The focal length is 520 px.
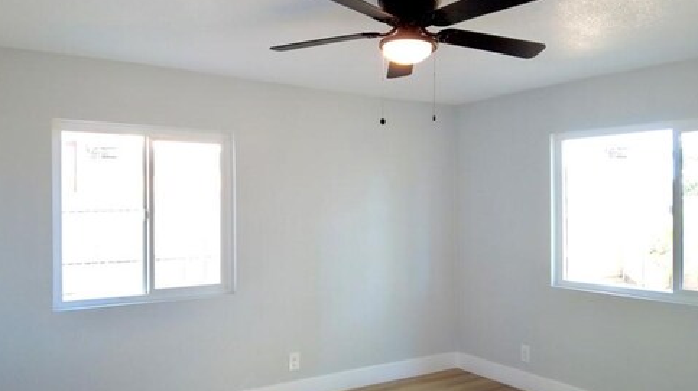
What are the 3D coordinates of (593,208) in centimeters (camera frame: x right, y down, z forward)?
(185, 10, 398)

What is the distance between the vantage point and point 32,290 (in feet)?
10.1

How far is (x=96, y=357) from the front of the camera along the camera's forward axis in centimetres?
324

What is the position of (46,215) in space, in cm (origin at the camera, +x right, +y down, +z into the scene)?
(-184, 12, 313)

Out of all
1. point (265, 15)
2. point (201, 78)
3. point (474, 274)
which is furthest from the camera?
point (474, 274)

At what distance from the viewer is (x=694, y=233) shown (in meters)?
3.37

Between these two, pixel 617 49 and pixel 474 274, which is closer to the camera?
pixel 617 49

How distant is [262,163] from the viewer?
152 inches

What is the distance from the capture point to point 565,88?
4.02 metres

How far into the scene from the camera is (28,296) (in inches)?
121

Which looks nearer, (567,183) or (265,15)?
(265,15)

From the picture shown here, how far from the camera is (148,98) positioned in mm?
3454

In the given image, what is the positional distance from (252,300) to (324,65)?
5.79 feet

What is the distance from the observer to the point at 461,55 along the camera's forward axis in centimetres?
324

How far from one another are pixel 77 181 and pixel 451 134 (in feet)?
10.6

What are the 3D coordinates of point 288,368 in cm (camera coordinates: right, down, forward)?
(-47, 133, 395)

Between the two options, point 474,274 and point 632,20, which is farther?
point 474,274

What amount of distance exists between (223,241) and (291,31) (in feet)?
5.61

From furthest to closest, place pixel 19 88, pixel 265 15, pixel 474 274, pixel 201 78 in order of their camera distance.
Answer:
pixel 474 274 > pixel 201 78 > pixel 19 88 > pixel 265 15

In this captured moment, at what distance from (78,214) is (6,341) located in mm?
841

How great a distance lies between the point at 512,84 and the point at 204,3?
2.55 m

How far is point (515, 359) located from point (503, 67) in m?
2.42

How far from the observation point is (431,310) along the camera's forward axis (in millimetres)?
4738
